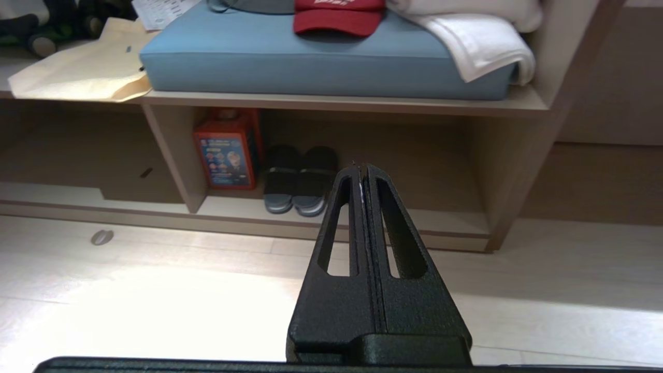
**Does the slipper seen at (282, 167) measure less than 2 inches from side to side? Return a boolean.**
false

